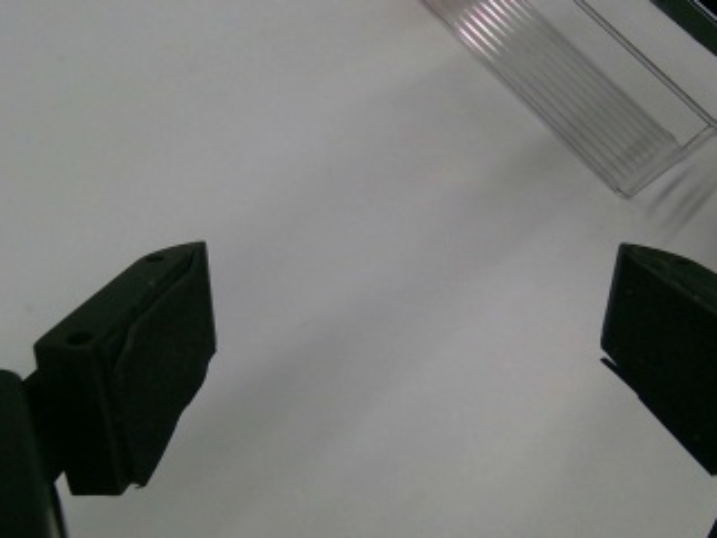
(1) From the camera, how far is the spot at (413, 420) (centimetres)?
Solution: About 21.9 centimetres from the camera.
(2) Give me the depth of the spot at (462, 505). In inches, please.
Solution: 8.2 inches, roughly.
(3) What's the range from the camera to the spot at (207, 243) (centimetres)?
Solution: 23.3 centimetres, roughly.
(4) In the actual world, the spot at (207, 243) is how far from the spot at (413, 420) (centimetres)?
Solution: ~12.6 centimetres
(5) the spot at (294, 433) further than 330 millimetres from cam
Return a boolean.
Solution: false
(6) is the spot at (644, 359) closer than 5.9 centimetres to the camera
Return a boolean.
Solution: false
